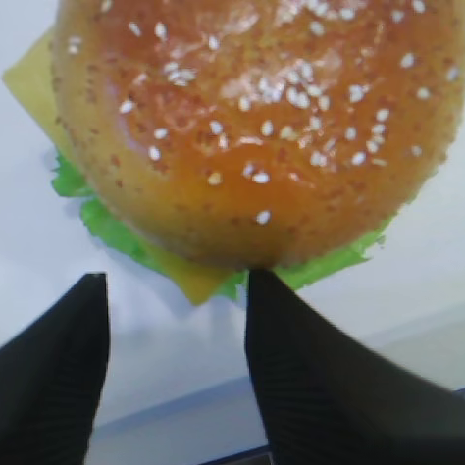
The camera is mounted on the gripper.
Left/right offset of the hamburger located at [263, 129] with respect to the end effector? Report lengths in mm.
Right: 16 mm
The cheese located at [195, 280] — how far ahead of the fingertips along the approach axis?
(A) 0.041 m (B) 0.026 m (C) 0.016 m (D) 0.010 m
(B) 0.026 m
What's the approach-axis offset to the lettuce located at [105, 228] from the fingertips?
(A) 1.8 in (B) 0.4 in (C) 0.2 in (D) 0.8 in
(A) 1.8 in
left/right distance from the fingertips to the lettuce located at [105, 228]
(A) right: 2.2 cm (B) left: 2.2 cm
(B) left: 2.2 cm
